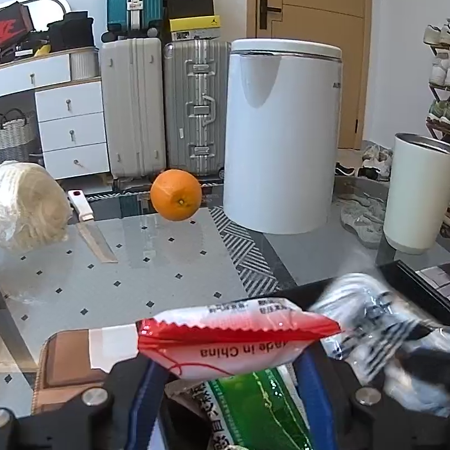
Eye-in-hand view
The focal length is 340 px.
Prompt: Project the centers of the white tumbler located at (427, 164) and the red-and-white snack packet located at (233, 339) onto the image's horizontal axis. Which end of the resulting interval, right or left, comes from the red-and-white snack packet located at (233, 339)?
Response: left

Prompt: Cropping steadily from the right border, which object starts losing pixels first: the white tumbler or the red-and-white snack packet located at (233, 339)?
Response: the white tumbler

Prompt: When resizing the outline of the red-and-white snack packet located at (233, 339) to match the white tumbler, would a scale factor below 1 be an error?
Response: yes

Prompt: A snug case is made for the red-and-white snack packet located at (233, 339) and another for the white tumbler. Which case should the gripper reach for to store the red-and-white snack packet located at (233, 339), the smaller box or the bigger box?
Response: the smaller box

